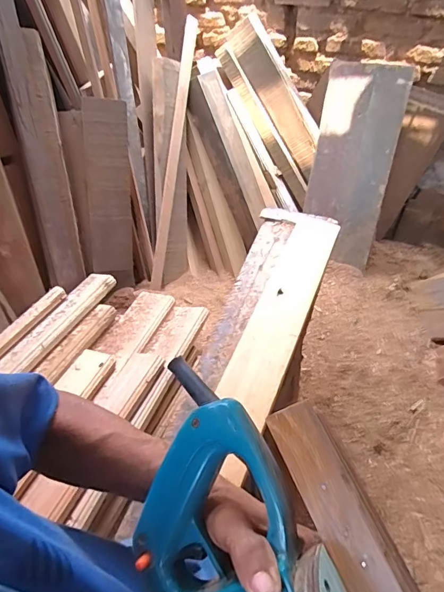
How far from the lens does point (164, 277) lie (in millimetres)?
1309

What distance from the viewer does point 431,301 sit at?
144.4cm

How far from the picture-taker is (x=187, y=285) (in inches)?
52.62

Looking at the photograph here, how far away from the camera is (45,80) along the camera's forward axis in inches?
37.74

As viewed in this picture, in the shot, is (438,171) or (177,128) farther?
(438,171)

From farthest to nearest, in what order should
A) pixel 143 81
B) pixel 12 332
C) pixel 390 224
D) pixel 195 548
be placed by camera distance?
pixel 390 224, pixel 143 81, pixel 12 332, pixel 195 548

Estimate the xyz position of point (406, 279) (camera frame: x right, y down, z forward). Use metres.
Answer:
(0.702, -0.064, 1.533)

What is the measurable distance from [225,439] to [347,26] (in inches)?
58.44

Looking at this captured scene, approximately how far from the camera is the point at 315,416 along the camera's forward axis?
292 millimetres

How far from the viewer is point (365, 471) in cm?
116.5

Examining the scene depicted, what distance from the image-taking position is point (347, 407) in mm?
1255

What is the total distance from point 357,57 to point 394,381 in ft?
3.611

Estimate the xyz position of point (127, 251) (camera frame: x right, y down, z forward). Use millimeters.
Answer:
(-269, -128, 1149)

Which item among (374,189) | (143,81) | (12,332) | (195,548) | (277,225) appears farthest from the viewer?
(374,189)

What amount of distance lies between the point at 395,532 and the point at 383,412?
1.070ft

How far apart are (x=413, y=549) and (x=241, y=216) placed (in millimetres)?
1120

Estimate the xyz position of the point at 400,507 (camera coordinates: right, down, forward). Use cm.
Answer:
(49.4, 58.7, 111.5)

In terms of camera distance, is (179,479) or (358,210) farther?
(358,210)

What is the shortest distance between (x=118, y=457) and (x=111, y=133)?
0.908 m

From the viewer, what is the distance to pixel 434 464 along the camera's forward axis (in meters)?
1.175

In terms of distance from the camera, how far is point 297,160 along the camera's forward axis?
1551 mm

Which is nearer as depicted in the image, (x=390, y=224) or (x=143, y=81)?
(x=143, y=81)

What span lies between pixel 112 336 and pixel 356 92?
113.1cm
